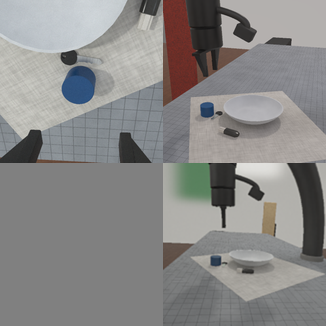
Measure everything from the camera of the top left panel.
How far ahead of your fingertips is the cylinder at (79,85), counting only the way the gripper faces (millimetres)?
92 mm
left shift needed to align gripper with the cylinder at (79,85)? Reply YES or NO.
YES
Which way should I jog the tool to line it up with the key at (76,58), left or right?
left
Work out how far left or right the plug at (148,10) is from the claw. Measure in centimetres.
right 5.5 cm
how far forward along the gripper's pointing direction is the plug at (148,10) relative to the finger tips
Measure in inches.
4.4 in
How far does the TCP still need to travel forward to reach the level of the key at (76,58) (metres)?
0.118 m
